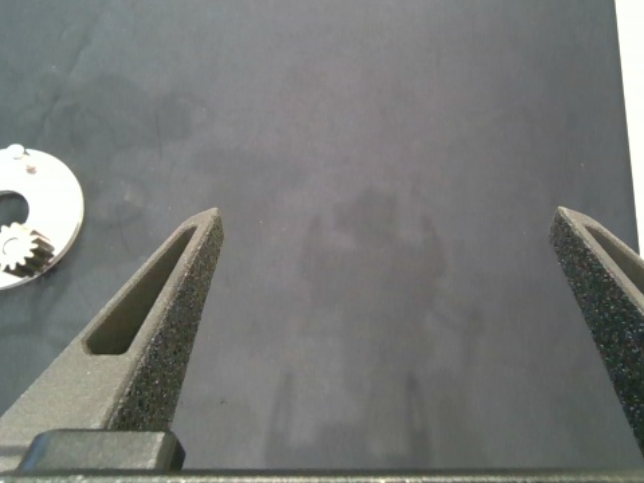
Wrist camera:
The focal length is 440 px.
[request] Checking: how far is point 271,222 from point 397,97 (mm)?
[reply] Just about 191 mm.
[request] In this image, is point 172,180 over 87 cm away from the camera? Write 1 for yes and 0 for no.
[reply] 0
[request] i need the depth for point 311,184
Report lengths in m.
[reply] Somewhere near 0.425 m.
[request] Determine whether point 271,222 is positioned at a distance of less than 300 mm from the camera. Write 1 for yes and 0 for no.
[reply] 0
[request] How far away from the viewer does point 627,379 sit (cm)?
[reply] 8.7 cm, roughly.
